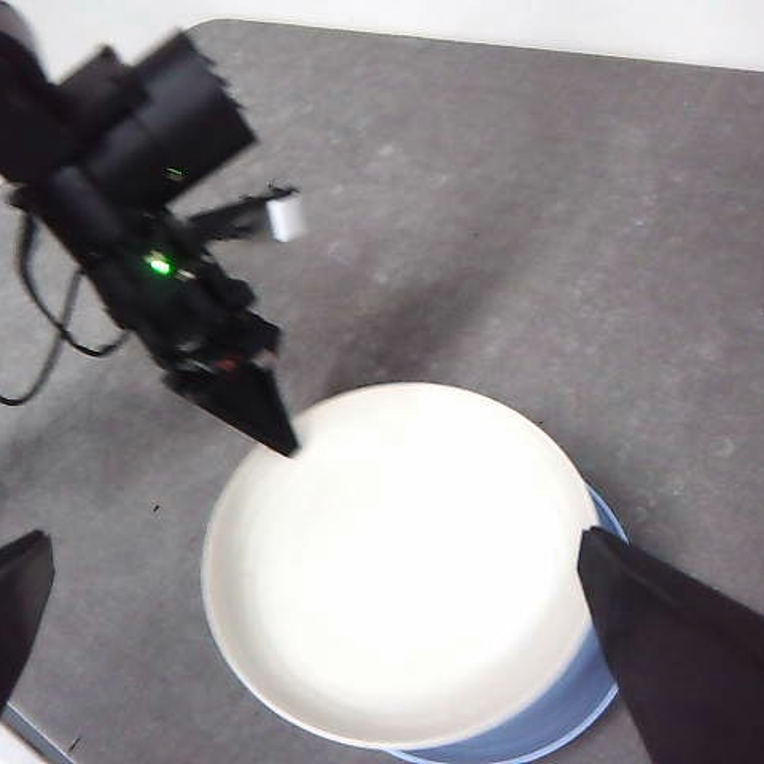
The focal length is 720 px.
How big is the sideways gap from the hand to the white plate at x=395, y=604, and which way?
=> For the white plate at x=395, y=604: 4.0 centimeters to the right.
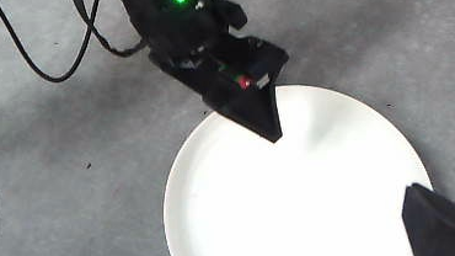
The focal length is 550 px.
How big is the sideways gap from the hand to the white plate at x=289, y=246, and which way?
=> For the white plate at x=289, y=246: 7.0 centimeters to the right.
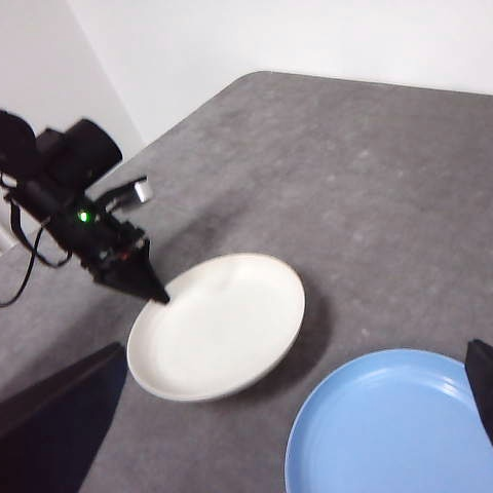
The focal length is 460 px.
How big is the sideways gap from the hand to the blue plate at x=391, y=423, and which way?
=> For the blue plate at x=391, y=423: 8.5 centimeters to the right.
